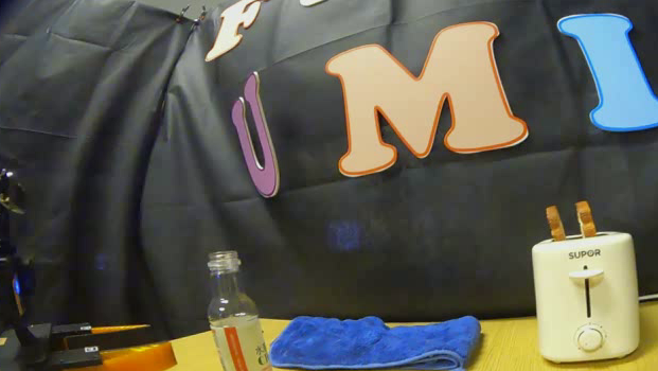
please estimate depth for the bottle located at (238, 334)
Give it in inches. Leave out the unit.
13.7
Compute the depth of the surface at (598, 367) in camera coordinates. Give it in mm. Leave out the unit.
240
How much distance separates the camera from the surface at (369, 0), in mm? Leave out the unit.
807
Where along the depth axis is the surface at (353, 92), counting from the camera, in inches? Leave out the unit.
29.7
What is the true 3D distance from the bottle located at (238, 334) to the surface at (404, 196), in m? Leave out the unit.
0.445
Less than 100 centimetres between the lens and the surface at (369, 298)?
yes
